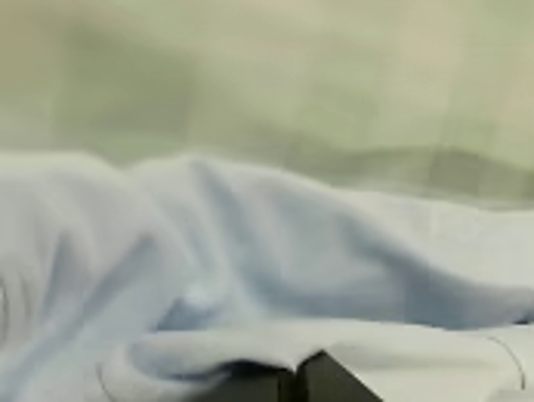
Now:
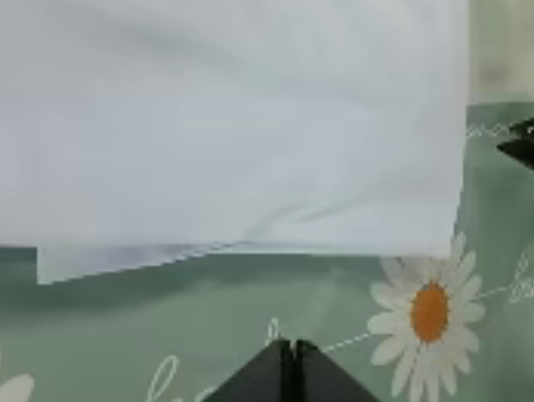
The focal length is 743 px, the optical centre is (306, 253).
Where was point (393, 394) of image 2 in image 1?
out of view
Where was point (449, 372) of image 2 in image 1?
out of view
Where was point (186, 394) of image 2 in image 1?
out of view
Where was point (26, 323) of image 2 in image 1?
out of view
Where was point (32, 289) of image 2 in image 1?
out of view
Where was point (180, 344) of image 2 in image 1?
out of view
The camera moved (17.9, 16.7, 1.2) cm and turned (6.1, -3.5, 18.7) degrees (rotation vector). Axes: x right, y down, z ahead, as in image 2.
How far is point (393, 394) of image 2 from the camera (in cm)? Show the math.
In image 1: out of view, so can't triangulate
Estimated depth ≈ 45.2 cm
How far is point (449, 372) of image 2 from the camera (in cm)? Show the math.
In image 1: out of view, so can't triangulate
Estimated depth ≈ 49.0 cm
